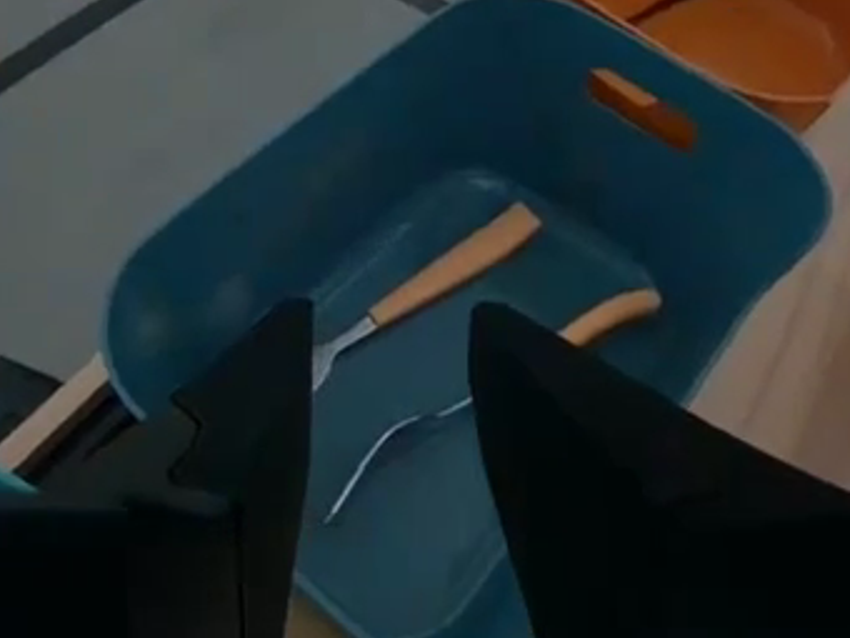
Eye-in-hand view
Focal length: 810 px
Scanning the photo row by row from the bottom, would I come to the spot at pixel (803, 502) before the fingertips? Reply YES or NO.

YES.

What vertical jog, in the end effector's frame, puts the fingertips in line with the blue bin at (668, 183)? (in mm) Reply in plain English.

It's 68 mm down.

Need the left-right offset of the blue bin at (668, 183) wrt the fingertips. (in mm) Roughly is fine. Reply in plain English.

My estimate is 152 mm to the right.

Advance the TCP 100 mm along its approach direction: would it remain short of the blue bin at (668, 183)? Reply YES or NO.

YES.

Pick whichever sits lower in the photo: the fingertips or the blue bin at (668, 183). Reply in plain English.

The fingertips are lower in the photo.

